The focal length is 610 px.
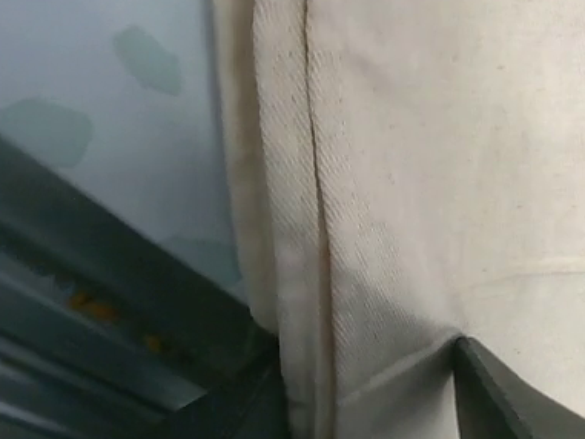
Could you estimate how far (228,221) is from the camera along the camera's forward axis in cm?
11.4

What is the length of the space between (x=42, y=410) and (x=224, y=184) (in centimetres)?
5.5

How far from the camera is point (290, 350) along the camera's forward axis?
117 millimetres

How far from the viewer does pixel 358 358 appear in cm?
12.0

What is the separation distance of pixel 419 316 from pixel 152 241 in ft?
0.18

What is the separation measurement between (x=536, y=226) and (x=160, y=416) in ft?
0.30

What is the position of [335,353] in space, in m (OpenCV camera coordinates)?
(0.008, 0.026, 0.118)

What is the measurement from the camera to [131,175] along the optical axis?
10.5 centimetres

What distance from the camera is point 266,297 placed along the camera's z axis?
11.8 centimetres

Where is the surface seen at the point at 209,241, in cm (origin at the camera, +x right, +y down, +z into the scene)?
(-1.5, 0.4, 11.4)

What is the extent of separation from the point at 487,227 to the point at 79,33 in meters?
0.09

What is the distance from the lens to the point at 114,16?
0.10 meters

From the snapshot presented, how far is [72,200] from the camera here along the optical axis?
0.10 m

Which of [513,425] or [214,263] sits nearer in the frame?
[513,425]

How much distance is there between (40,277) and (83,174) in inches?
0.79

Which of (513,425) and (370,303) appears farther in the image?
(370,303)

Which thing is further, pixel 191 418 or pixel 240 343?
pixel 240 343

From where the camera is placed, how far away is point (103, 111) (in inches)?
3.93

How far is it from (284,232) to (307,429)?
4.5 centimetres

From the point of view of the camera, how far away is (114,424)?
125 mm

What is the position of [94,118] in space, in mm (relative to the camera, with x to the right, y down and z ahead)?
(-30, -15, 100)
